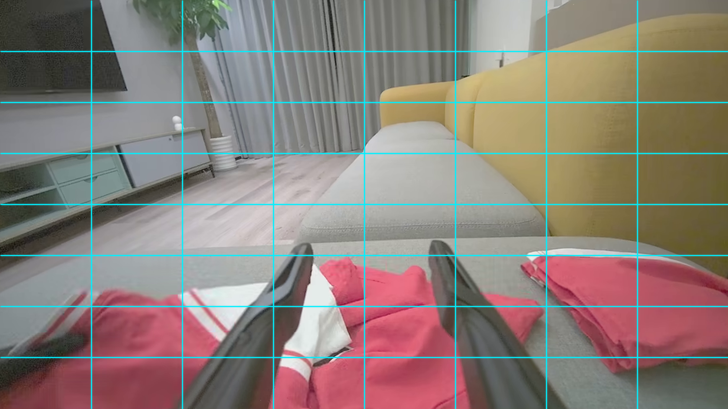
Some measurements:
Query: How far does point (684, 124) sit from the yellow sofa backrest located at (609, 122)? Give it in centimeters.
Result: 10
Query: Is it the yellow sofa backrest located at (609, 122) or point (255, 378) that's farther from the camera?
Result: yellow sofa backrest located at (609, 122)
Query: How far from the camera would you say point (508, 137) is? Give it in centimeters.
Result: 93
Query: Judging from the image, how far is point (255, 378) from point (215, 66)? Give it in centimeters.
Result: 431
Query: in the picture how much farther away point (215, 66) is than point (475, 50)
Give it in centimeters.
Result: 80
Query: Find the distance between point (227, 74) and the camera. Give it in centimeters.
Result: 370
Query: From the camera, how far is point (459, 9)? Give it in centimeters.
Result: 311
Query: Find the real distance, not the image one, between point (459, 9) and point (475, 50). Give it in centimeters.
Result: 65
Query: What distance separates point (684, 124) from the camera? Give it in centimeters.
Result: 42
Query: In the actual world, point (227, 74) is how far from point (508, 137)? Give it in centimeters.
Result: 377
